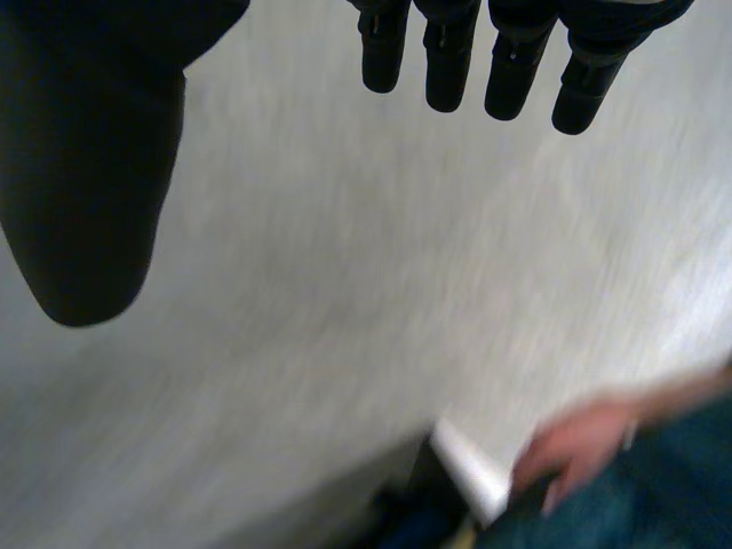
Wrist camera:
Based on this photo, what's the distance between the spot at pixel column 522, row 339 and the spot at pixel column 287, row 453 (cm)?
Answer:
62.8 centimetres
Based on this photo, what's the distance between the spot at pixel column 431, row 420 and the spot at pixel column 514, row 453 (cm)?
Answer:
42.7 centimetres
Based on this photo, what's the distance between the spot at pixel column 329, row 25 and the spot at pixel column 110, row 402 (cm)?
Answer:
71.5 centimetres
